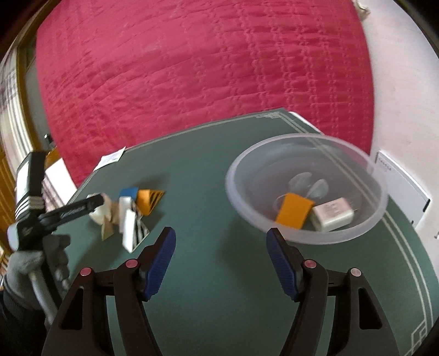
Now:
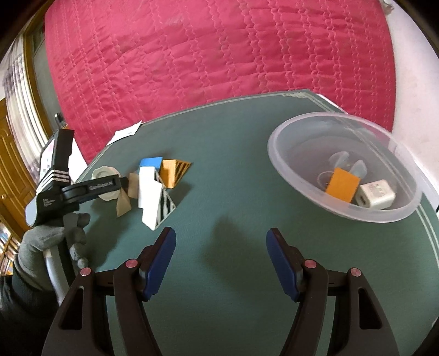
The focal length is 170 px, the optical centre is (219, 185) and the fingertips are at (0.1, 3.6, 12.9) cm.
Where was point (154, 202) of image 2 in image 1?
[130, 229]
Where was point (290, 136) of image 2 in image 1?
[250, 164]
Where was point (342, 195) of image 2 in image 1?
[292, 222]
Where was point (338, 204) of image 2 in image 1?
[287, 232]
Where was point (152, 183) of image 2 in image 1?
[129, 212]
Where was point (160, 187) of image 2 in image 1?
[134, 216]
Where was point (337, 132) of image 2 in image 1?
[299, 153]
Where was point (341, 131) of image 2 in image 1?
[304, 151]
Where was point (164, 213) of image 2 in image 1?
[139, 238]
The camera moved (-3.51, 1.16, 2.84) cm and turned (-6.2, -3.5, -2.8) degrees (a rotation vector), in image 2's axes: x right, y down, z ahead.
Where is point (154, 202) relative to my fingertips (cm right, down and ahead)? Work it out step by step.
Match in image 1: (130, 229)
Lens distortion: too large to triangulate
Depth ≈ 18.5 cm
Right of the camera ≈ -7.6 cm
Down from the camera ≈ 2.0 cm
Offset = (right, down, depth) − fingertips = (-7.6, 2.0, 18.5) − (0.1, 3.6, 12.9) = (-7.7, -1.6, 5.6) cm
Between the fingers? no
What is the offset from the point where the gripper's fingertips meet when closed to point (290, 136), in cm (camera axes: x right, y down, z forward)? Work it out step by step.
Match in image 1: (250, 164)
Lens distortion: too large to triangulate
Depth ≈ 22.7 cm
Right of the camera ≈ 10.4 cm
Down from the camera ≈ -7.2 cm
Offset = (right, down, depth) − fingertips = (10.4, -7.2, 22.7) − (0.1, 3.6, 12.9) = (10.3, -10.8, 9.8) cm
Between the fingers? no
